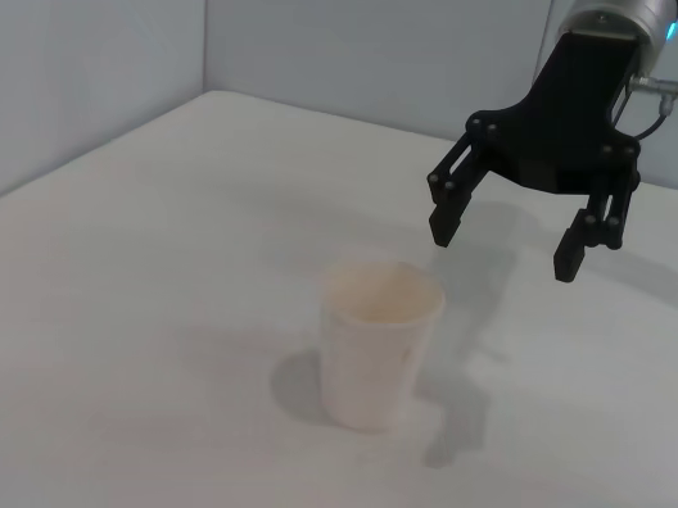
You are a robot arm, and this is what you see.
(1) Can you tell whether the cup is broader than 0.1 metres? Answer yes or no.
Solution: no
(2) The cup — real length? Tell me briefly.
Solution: The longest side of the cup is approximately 0.099 metres.
